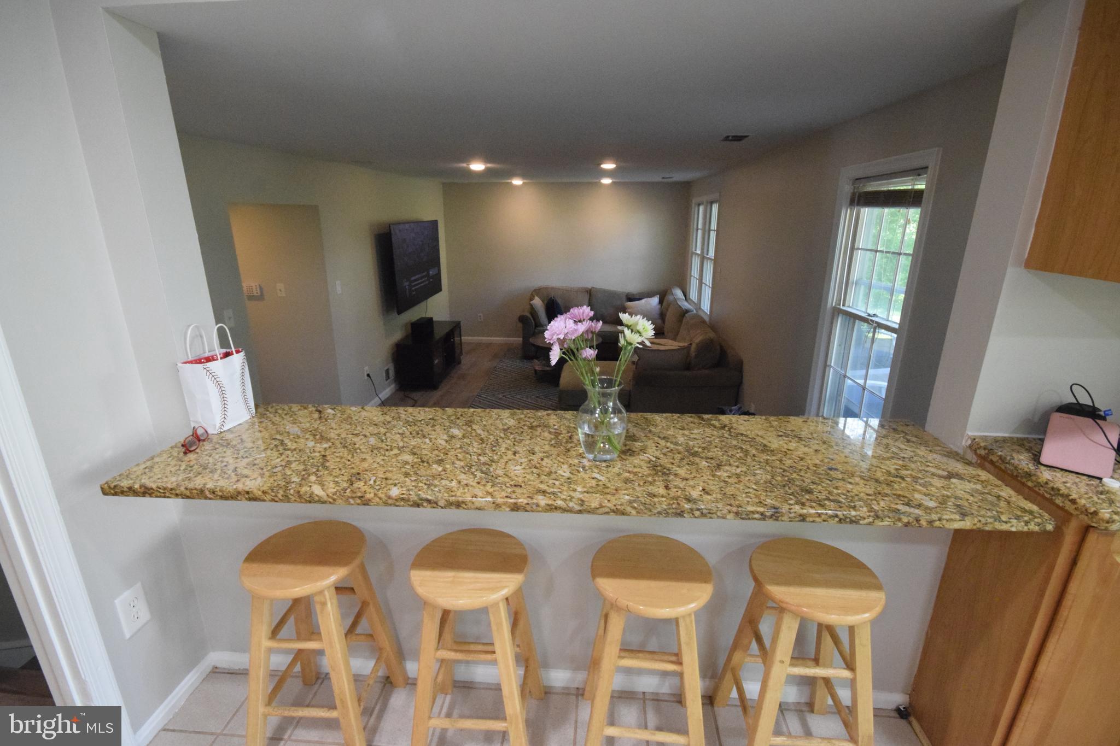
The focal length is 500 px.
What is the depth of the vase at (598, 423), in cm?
139.1
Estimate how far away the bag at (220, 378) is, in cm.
159.5
